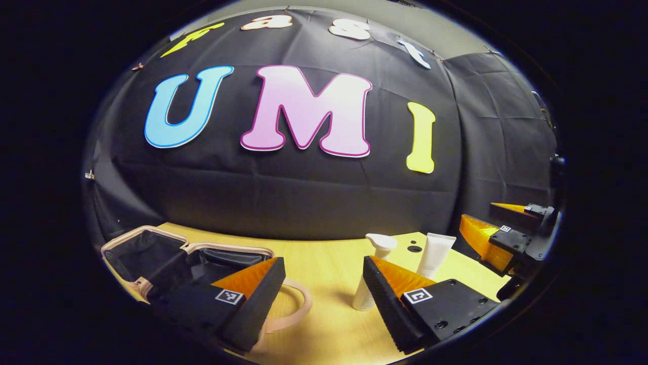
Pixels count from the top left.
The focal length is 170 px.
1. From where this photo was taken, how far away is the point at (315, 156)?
roughly 429 mm
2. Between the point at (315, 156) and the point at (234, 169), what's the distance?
roughly 226 mm
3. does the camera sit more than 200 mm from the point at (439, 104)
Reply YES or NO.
YES
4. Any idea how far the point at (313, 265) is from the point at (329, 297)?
roughly 135 mm
